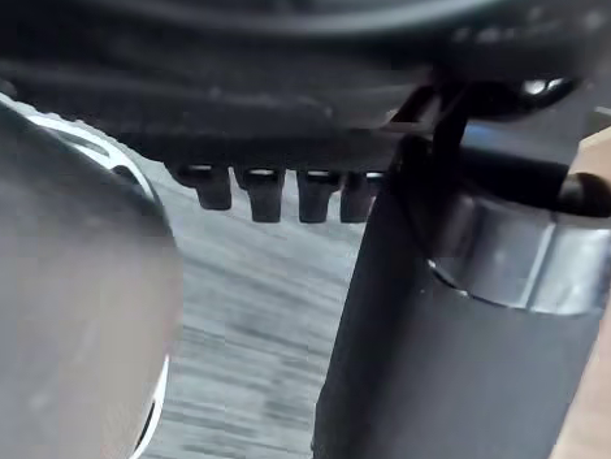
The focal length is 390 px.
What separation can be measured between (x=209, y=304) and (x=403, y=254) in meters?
0.59

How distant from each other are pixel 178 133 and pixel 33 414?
0.07 m

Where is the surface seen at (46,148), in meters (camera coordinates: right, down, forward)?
(-0.054, -0.016, 0.086)

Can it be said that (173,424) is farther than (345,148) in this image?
Yes

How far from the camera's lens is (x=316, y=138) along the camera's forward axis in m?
0.07

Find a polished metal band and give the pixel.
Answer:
(528, 258)

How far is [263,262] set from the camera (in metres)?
0.65

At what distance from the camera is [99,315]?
97 millimetres

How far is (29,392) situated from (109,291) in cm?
2.7

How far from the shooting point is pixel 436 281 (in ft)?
0.14

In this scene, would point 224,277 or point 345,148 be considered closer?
point 345,148

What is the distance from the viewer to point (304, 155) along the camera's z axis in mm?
78

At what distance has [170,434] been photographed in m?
0.55

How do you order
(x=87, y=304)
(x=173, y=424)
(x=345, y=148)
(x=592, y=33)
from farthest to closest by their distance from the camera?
(x=173, y=424)
(x=87, y=304)
(x=345, y=148)
(x=592, y=33)

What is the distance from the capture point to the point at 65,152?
0.09m

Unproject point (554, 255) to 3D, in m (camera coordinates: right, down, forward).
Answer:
(0.026, 0.003, 0.040)

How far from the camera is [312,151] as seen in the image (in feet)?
0.25

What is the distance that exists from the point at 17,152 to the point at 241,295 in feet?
1.83
